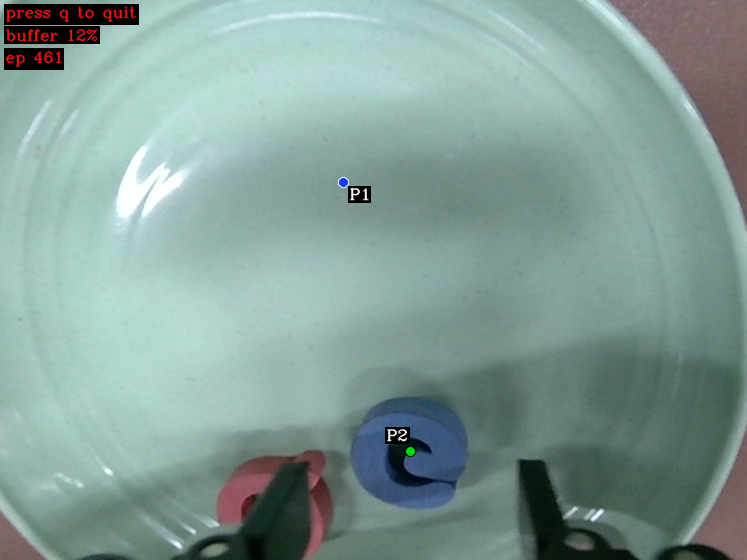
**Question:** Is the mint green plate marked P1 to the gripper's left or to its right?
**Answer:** Left

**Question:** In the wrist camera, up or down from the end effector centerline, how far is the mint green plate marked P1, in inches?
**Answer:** Up by 3.3 inches

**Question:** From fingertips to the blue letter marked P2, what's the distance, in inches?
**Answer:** About 0.5 inches

